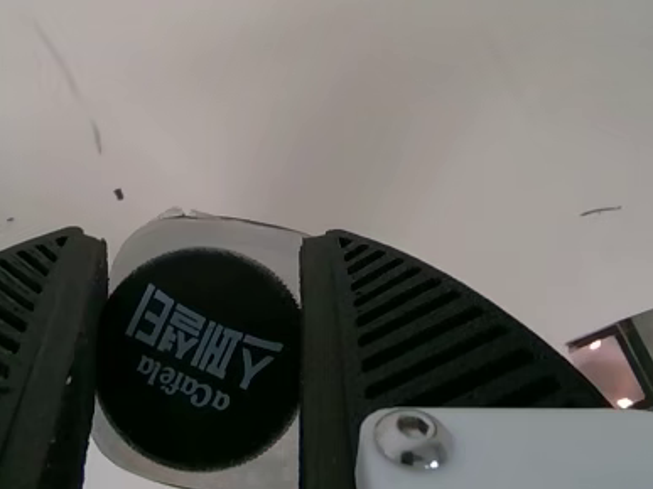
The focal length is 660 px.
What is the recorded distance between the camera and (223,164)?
13.66 inches

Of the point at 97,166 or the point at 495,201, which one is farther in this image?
the point at 495,201

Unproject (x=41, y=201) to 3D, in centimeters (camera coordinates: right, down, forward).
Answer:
(-14.9, -2.2, 33.0)

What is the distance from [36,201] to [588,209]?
0.959ft

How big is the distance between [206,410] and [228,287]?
0.02 m

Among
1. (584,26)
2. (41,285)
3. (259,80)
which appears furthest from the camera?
(584,26)

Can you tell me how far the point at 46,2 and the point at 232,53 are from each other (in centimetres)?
11.4

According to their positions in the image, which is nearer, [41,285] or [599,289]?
[41,285]

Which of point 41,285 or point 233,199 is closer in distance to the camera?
point 41,285

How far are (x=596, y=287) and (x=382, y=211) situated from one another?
116mm

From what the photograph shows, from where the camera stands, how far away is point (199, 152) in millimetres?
347

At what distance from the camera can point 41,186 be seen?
33.2 cm

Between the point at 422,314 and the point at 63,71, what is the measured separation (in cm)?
31.3

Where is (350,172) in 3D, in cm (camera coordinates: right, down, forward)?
(1.2, -3.9, 35.5)

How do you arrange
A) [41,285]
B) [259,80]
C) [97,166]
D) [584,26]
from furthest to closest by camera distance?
[584,26]
[259,80]
[97,166]
[41,285]

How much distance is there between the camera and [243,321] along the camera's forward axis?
0.11 meters

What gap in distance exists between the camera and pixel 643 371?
1.149ft

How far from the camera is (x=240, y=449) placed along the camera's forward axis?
4.35 inches

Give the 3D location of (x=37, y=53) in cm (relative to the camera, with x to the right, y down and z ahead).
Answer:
(-16.3, -10.8, 34.9)

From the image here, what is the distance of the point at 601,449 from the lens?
7.2 cm

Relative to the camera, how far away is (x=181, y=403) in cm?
11.0

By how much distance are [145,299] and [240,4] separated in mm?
301

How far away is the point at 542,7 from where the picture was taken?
1.294 feet
